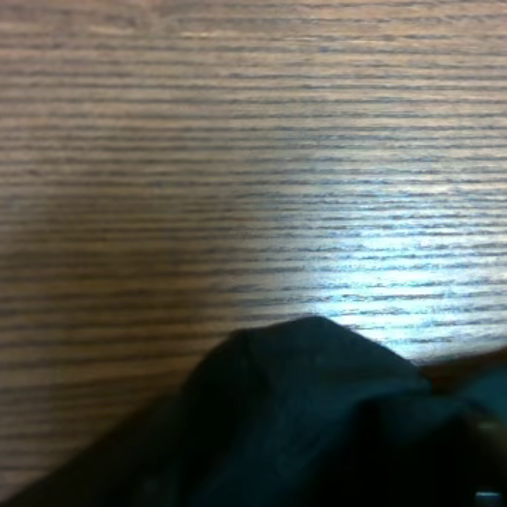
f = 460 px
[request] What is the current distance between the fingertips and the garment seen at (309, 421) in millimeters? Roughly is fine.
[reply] 2 mm.
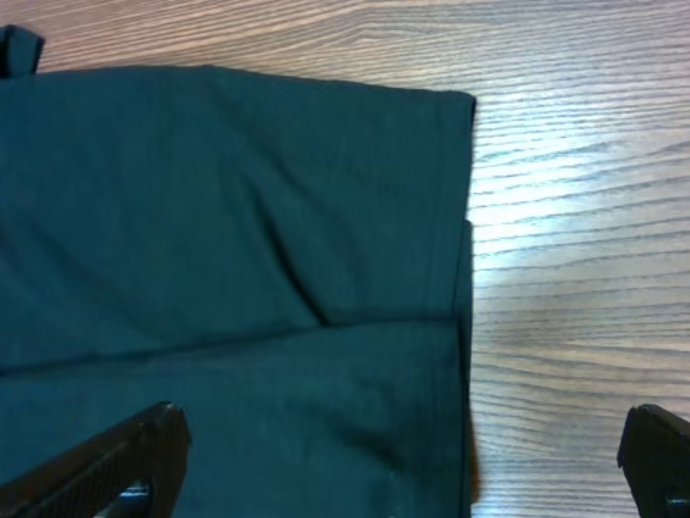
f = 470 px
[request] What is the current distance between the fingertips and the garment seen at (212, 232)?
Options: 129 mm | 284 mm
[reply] 284 mm
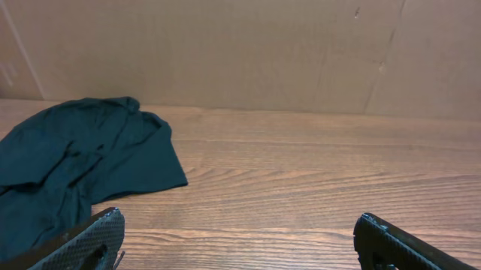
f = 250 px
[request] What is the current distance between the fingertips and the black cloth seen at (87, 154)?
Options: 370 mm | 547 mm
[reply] 370 mm
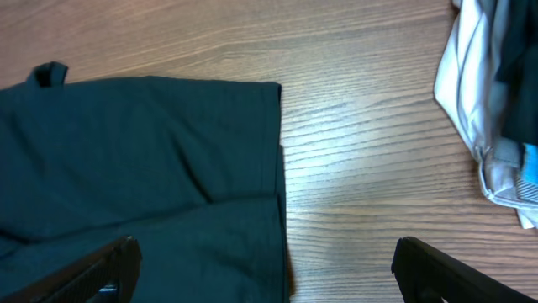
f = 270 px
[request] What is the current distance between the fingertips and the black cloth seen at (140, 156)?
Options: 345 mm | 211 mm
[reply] 345 mm
